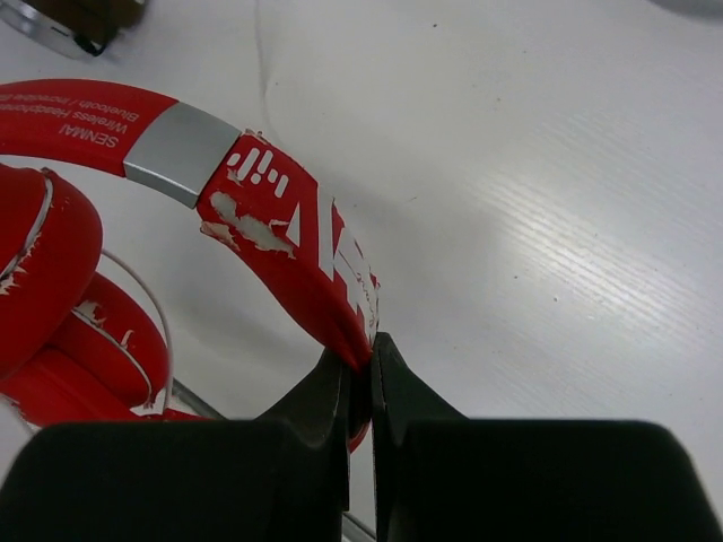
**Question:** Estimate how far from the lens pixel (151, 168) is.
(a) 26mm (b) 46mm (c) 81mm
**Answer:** c

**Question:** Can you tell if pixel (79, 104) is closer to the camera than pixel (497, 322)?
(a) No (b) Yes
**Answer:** b

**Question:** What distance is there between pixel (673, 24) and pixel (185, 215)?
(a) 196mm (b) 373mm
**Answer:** b

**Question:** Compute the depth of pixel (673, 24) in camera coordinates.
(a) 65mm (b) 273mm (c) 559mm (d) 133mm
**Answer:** b

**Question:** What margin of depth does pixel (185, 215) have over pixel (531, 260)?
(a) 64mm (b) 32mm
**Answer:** a

